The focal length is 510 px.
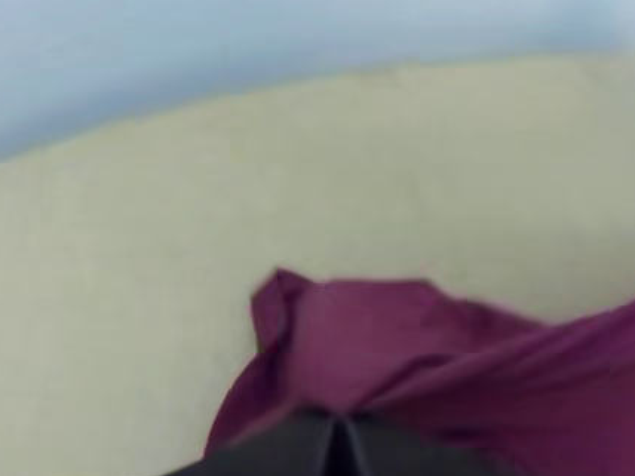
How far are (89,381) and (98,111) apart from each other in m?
0.27

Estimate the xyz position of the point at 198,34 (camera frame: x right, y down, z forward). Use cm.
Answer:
(-11.1, -19.0, 44.1)

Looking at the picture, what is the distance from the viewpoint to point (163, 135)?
0.44 m

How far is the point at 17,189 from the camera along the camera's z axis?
397mm

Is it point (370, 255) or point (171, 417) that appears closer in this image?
point (171, 417)

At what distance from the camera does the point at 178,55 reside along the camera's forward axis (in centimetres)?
45.1

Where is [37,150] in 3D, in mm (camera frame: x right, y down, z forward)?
(-260, -87, 424)

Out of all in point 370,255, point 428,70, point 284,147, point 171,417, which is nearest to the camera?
point 171,417

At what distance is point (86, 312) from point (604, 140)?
0.54m

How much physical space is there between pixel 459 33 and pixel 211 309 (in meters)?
0.45

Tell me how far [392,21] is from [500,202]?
239mm

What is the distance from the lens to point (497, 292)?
38.5 centimetres

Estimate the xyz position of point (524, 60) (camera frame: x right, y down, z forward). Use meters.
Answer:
(0.251, -0.225, 0.570)

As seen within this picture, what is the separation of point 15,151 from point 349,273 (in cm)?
34.5

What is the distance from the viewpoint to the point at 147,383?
320 mm

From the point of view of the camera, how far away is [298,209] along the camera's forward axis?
40.9 cm

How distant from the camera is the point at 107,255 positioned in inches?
14.59

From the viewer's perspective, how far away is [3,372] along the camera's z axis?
311mm

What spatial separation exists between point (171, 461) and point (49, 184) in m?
0.26

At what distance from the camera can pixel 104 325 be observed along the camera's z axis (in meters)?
0.34

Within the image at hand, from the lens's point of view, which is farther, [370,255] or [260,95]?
[260,95]

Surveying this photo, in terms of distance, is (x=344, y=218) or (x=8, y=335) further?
(x=344, y=218)

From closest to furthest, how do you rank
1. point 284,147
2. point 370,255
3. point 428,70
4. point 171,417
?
point 171,417 → point 370,255 → point 284,147 → point 428,70
